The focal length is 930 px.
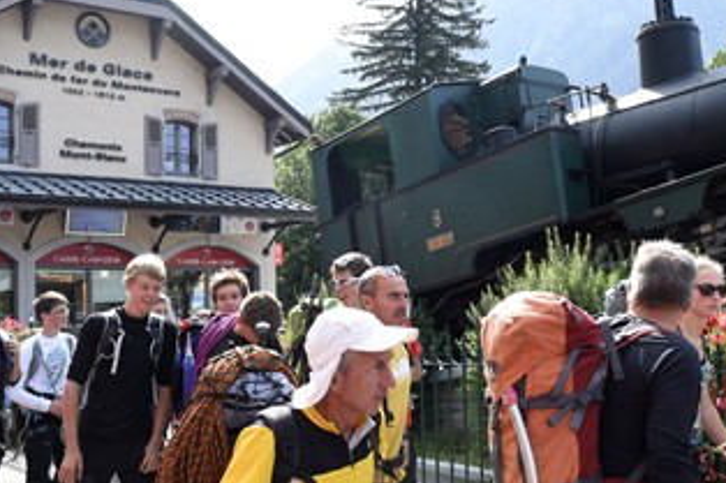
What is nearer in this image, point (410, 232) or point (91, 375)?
point (91, 375)

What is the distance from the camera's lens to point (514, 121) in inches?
426

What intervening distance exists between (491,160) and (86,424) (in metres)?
6.38

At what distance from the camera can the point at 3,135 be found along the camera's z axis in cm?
1976

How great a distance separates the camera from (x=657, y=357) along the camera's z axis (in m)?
2.61

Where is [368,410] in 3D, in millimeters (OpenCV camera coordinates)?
(17, 448, 2460)

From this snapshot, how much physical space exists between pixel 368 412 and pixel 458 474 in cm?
411

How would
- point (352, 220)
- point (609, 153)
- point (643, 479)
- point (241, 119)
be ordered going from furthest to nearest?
point (241, 119) > point (352, 220) > point (609, 153) > point (643, 479)

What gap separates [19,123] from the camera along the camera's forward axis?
19833 mm

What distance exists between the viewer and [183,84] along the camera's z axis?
2209 centimetres

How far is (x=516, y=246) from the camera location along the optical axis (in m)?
10.3

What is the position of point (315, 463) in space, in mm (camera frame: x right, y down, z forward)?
(-121, 574, 2399)

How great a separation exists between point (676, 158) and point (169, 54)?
1526cm

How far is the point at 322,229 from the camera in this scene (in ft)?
44.1

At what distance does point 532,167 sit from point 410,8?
90.3 feet

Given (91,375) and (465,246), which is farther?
(465,246)

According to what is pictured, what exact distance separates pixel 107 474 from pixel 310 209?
57.1 feet

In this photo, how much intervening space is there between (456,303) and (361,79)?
2525 centimetres

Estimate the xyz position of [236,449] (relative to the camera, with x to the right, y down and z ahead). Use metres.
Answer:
(-0.32, 0.53, 2.38)

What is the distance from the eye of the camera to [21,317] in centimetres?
1900

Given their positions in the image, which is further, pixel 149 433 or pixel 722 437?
pixel 149 433

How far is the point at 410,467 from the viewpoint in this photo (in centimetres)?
495

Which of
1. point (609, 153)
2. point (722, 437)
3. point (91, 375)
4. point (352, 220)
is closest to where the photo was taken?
point (722, 437)
